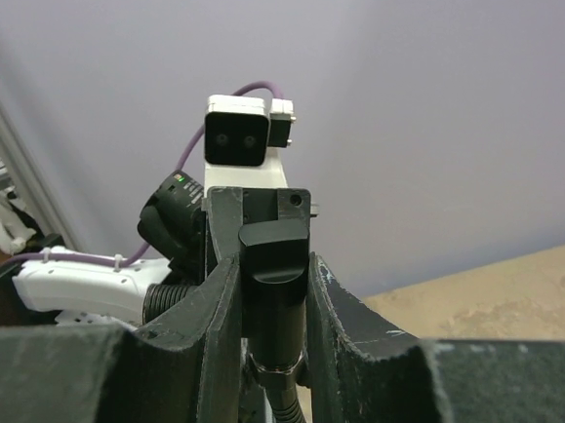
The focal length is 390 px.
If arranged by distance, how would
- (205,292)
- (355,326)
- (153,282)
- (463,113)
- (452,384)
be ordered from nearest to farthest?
1. (452,384)
2. (355,326)
3. (205,292)
4. (153,282)
5. (463,113)

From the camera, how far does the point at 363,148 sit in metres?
0.658

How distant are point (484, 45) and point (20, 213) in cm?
145.2

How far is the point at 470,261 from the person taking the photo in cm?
75.8

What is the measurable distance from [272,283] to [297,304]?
0.015 metres

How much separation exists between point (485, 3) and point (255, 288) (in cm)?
64.9

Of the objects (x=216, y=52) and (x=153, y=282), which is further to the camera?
(x=216, y=52)

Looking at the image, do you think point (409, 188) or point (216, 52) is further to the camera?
point (409, 188)

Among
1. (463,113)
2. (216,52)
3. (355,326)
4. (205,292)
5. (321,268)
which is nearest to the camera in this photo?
(355,326)

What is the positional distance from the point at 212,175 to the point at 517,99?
60.5 cm

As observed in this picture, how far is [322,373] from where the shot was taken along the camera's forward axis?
8.5 centimetres

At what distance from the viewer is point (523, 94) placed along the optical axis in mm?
638

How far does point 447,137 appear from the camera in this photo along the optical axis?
2.164 ft

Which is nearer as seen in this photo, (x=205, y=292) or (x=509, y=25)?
(x=205, y=292)

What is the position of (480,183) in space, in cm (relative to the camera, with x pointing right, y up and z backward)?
(35.9, 5.0, -69.7)

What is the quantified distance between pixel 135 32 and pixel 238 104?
16.54 inches

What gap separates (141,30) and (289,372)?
57.0 cm

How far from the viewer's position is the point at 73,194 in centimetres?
65.6

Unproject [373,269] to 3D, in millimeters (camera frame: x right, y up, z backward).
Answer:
(177, -114, -752)

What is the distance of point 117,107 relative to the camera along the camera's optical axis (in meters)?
0.605

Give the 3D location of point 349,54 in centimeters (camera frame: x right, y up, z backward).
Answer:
(10.4, 24.4, -59.7)

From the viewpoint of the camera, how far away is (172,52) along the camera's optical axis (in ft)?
1.899

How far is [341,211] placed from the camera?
2.302 ft
